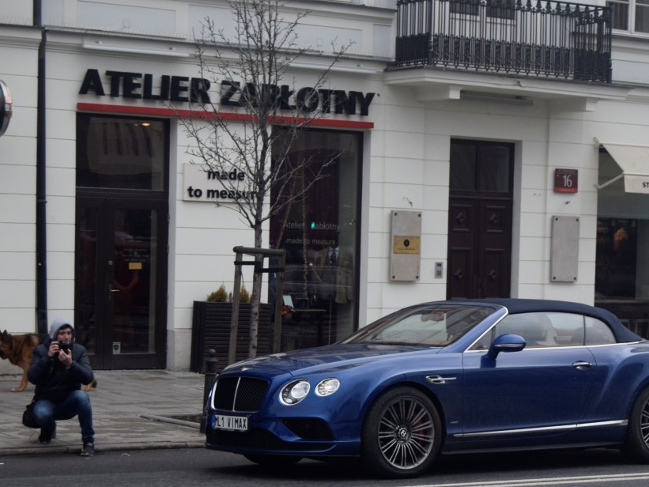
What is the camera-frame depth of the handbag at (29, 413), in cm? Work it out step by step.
Edge pixels: (33, 399), (37, 428)
Physical size across the view ≈ 25.6 cm
Size in the image = √((37 - 33)² + (428 - 399)²) = 29 px
Focal length ≈ 1360 px
Depth = focal length · physical size / size in the image = 1360 · 25.6 / 29 = 1200.6 cm
